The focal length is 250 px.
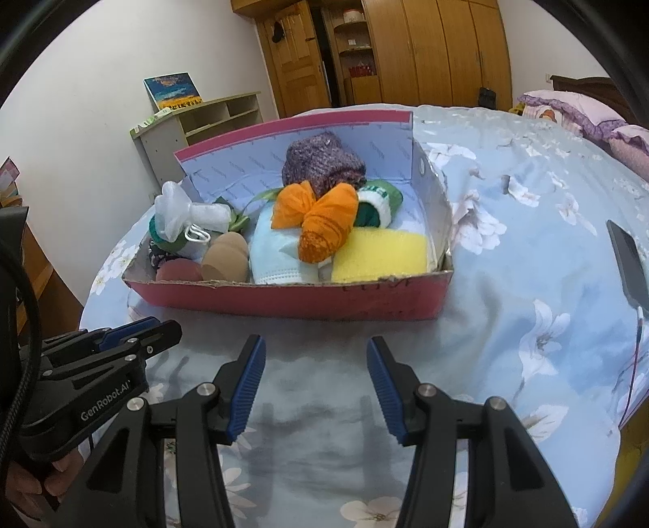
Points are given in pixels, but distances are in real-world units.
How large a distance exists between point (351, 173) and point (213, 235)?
0.426 feet

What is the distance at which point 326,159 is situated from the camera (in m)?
0.190

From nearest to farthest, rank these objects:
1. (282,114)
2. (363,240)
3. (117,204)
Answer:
(363,240), (117,204), (282,114)

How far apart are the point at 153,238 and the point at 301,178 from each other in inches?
5.78

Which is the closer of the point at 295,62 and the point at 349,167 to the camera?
the point at 349,167

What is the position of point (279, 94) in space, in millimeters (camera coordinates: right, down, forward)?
(-472, -2520, 2753)

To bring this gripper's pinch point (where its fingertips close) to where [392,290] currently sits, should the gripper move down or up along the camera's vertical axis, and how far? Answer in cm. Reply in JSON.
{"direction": "up", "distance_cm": 2.9}

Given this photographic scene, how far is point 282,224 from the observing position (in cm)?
19.6

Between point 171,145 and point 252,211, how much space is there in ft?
4.387

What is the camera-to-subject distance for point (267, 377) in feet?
0.509

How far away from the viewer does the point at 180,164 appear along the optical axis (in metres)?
0.259

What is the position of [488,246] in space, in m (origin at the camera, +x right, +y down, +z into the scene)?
(0.145, -0.025, 0.167)

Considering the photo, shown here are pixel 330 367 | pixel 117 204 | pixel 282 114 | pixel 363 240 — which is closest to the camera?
pixel 330 367

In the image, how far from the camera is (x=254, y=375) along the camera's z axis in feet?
0.322

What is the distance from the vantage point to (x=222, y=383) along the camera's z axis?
8.0 cm

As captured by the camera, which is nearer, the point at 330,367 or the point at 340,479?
the point at 340,479

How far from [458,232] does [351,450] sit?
0.593 feet

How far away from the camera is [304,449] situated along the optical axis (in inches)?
4.78

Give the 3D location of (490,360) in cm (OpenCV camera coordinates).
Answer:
(10.6, 5.0, 11.5)

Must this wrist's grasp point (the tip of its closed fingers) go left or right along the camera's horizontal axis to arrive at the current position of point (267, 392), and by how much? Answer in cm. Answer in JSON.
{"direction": "left", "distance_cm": 3.2}

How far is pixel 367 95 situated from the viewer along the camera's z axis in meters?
2.318

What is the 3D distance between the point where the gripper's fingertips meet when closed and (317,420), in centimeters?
5.0

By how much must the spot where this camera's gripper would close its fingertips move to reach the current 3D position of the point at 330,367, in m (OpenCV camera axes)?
(0.010, 0.021, 0.022)

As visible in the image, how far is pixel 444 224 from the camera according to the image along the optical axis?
15.5 cm

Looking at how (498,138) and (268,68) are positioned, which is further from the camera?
(268,68)

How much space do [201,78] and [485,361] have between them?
247.9 cm

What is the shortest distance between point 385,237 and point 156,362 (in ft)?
0.715
